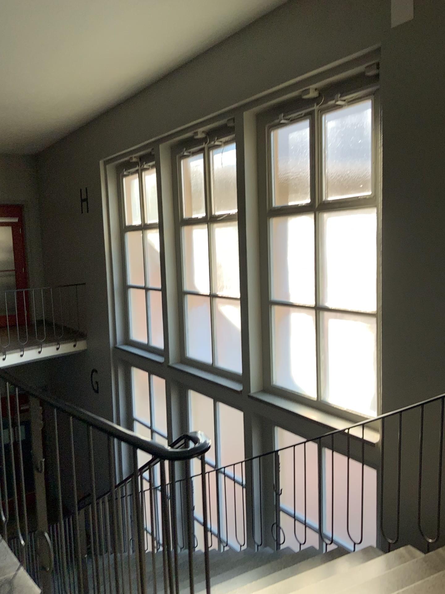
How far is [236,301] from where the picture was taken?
16.4ft

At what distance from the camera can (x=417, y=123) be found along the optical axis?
10.2 ft

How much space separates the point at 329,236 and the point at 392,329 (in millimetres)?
1105

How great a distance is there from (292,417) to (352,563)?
61.0 inches

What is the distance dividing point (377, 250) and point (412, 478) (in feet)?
5.06

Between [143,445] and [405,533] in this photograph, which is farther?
[405,533]

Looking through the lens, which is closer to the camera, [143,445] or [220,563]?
[143,445]

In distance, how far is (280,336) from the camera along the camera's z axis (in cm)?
476

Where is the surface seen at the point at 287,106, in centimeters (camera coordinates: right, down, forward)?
(55, -162, 427)

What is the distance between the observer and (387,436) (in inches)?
135

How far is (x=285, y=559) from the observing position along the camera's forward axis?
3545mm

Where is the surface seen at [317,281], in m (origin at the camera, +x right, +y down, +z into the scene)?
(0.80, -0.12, 4.24)

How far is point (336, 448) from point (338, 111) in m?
2.67

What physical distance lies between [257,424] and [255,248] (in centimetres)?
175

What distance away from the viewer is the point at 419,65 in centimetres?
305

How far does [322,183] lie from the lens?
13.5 ft

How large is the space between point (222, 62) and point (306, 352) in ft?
9.29

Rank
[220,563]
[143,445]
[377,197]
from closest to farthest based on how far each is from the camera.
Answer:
[143,445] → [377,197] → [220,563]

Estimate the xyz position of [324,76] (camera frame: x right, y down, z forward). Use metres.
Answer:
(0.76, -1.64, 3.72)

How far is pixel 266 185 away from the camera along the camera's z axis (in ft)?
15.6

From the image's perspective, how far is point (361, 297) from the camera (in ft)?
13.0

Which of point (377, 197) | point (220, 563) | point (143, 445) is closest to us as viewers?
point (143, 445)
